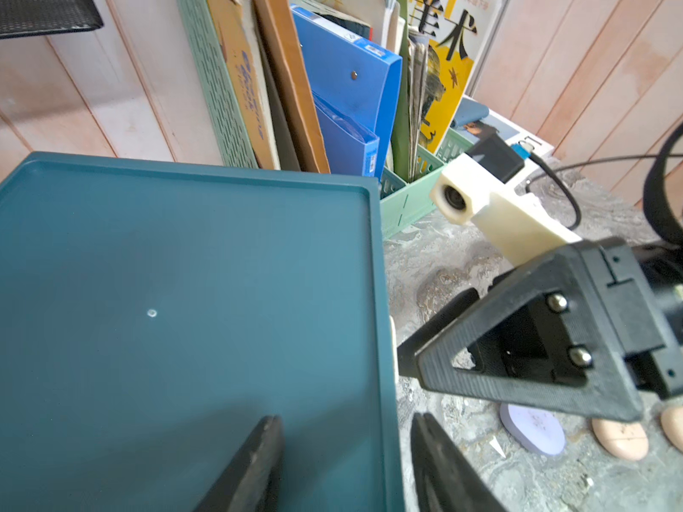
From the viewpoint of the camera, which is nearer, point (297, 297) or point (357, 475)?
point (357, 475)

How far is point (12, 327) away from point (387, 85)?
0.321 m

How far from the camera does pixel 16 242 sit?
13.6 centimetres

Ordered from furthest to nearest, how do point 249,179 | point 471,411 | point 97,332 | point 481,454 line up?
point 471,411 → point 481,454 → point 249,179 → point 97,332

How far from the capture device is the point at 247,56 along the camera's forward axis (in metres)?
0.232

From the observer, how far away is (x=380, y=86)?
0.944 ft

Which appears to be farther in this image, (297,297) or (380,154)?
(380,154)

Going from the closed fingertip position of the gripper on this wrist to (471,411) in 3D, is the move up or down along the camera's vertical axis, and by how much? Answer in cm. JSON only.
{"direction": "down", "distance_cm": 11.1}

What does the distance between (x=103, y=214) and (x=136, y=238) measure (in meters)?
0.025

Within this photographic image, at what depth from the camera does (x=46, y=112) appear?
329 millimetres

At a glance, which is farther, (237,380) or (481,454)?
(481,454)

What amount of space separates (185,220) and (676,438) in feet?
1.684

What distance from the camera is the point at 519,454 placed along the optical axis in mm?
293

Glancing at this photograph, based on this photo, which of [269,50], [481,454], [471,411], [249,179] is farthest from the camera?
[471,411]

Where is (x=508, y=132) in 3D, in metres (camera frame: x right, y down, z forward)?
(0.338, -0.234, 0.579)

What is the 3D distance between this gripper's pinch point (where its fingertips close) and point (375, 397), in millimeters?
18

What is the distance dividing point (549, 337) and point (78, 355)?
19.2 centimetres

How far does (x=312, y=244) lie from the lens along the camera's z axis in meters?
0.147

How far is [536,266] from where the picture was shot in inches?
4.79

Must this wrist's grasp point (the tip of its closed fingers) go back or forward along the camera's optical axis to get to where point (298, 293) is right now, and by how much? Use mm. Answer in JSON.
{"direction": "forward", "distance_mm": 37}

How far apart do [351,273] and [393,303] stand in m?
0.258

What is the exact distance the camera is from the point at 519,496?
273 mm

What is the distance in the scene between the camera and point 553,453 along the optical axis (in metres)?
0.275

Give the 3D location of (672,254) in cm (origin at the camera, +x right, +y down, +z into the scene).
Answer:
(17.9, -0.1, 15.1)

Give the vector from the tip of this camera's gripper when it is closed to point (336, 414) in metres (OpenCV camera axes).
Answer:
(-0.004, 0.002, 0.010)

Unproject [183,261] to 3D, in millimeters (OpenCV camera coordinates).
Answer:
(-74, 3, 137)

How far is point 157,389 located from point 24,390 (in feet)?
0.147
